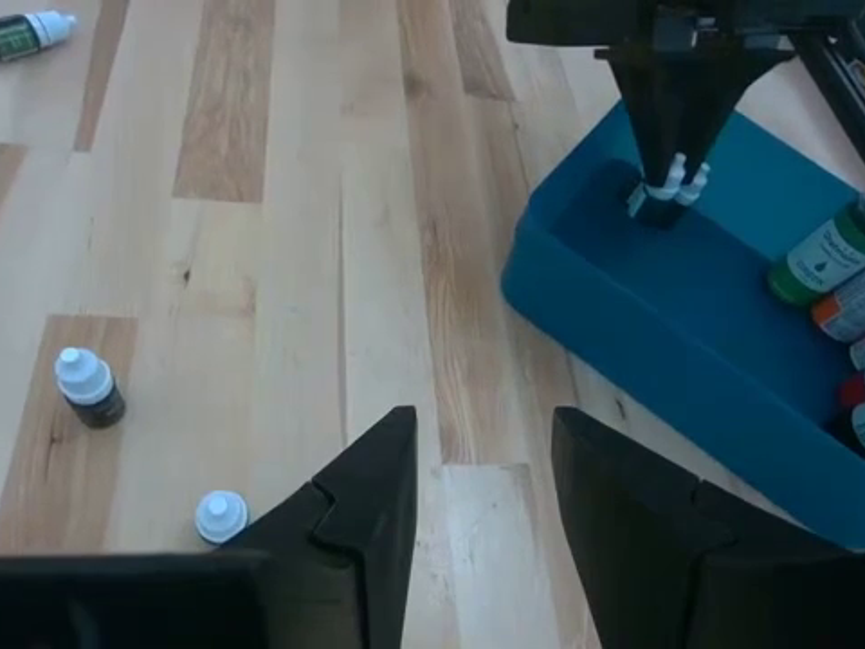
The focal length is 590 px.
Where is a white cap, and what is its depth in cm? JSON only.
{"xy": [220, 512], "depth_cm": 19.6}
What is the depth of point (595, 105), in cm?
44.1
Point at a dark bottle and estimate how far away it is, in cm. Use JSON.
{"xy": [85, 379], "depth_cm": 21.4}
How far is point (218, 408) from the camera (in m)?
0.260
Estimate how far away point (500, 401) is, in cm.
29.7
